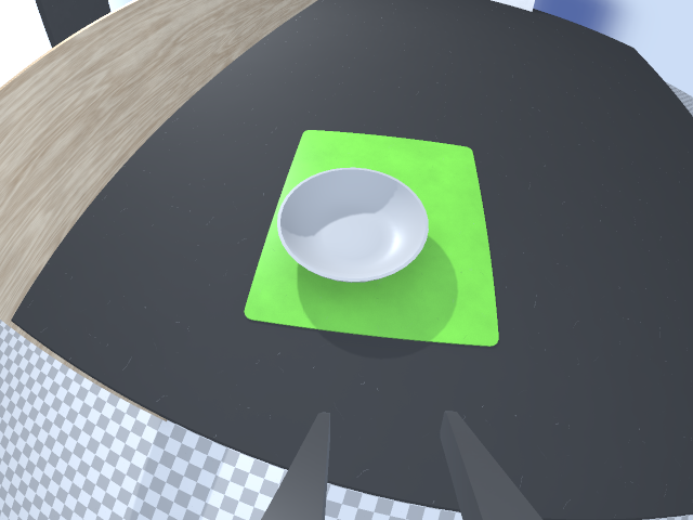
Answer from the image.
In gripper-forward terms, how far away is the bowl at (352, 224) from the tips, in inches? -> Something like 11.5 inches.
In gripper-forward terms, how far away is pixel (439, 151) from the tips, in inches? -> Something like 15.8 inches.
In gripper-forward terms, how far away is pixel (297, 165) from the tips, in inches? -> Something like 14.6 inches.
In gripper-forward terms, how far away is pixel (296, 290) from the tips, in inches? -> Something like 9.3 inches.
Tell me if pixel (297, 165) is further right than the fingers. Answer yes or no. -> no
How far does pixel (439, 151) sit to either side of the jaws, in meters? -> Best guess: 0.106 meters right.
